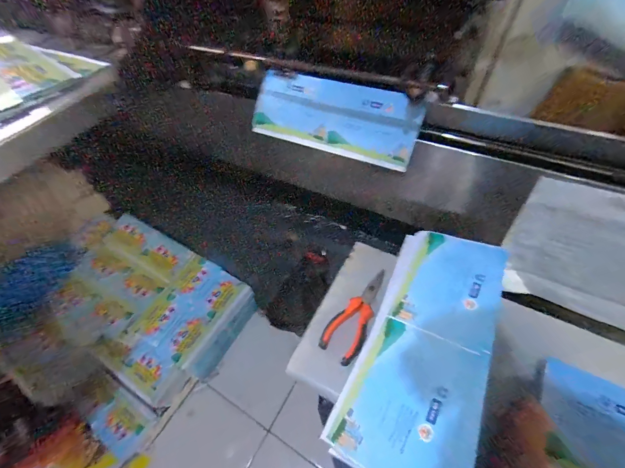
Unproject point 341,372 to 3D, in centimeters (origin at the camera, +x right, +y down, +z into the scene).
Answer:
(4.0, 19.0, 39.8)

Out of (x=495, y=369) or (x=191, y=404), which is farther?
(x=191, y=404)

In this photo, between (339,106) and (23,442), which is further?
(23,442)

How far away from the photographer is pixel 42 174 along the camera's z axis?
42.30 inches

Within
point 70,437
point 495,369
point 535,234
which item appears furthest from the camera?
point 70,437

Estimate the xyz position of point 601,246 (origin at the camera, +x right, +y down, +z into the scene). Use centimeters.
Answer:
(43.3, 1.9, 43.5)

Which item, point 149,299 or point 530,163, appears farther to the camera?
point 149,299

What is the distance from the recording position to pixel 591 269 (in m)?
0.457

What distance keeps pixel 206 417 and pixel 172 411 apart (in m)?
0.120

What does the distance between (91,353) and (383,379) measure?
41.88 inches

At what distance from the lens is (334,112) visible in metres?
0.532

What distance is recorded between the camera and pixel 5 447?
3.074ft

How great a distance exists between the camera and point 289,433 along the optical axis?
0.930 m

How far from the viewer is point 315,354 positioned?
0.421 metres

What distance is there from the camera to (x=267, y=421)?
952 millimetres

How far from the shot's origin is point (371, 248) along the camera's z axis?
52.1cm

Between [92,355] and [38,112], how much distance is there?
851 mm

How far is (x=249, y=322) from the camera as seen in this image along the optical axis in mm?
1039

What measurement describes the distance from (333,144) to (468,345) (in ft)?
1.295

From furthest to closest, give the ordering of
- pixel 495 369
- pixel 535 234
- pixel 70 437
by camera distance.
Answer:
pixel 70 437
pixel 535 234
pixel 495 369

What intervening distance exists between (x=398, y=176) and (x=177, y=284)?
83.0 centimetres

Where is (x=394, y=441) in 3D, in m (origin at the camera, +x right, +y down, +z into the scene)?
(0.081, 0.204, 0.285)

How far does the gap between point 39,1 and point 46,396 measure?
1.102m
